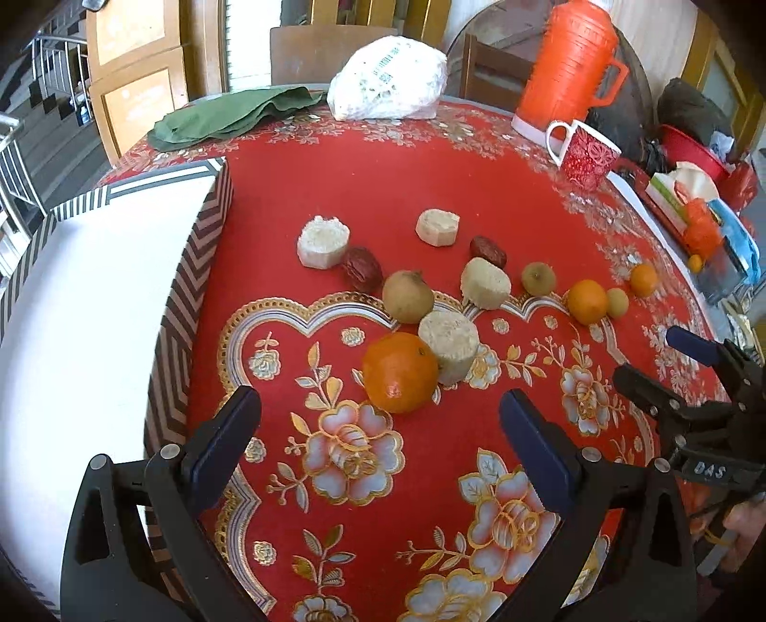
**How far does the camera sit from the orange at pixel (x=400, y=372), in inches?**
4.6 in

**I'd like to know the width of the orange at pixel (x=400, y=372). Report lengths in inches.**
1.3 in

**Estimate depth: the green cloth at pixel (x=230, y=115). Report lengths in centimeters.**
27.3 cm

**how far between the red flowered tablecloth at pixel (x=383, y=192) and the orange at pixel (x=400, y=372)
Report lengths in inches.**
6.8 in

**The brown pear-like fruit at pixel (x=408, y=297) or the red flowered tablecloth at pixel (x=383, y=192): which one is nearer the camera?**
the brown pear-like fruit

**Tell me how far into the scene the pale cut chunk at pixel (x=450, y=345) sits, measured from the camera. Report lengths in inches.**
5.4 in

